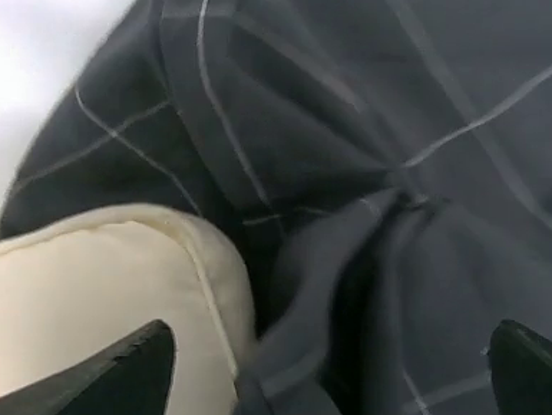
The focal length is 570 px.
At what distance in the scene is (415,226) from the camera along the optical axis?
202mm

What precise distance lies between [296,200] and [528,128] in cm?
9.6

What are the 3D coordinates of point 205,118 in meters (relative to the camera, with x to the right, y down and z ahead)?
(-0.025, -0.032, 0.212)

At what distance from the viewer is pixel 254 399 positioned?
0.547 ft

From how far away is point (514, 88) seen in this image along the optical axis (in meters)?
0.22

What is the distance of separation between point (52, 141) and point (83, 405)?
0.502 feet

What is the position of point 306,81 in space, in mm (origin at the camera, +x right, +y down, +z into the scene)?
(11, -46, 210)

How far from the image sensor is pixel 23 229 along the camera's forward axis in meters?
0.23

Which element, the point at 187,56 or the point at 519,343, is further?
the point at 187,56

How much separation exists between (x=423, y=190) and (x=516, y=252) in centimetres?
4.2

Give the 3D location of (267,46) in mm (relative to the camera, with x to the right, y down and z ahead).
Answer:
(-3, -58, 210)

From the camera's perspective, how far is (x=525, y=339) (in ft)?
0.38

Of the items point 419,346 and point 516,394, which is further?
point 419,346

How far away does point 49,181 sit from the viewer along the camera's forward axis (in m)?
0.23

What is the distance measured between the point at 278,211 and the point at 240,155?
2.5cm

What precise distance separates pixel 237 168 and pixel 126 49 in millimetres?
58

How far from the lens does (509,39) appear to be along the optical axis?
0.714 ft

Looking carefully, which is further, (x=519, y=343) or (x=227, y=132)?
(x=227, y=132)

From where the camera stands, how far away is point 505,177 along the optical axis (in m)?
0.21

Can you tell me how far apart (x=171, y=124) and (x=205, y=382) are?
3.78 inches

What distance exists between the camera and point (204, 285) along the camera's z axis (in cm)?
17.4
